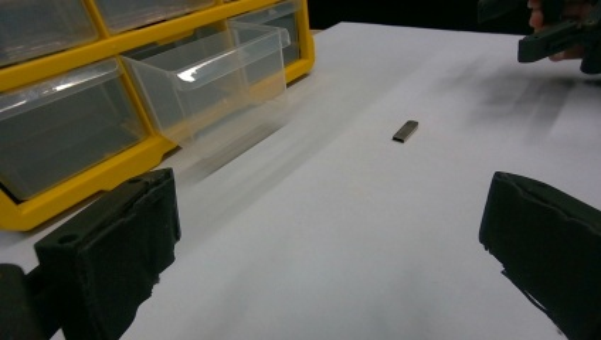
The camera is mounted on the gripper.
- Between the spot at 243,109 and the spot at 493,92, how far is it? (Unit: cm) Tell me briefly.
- 28.8 centimetres
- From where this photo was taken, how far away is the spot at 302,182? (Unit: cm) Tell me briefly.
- Roughly 27.0 centimetres from the viewpoint.
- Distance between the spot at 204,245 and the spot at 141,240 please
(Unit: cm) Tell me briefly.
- Just about 16.2 centimetres.
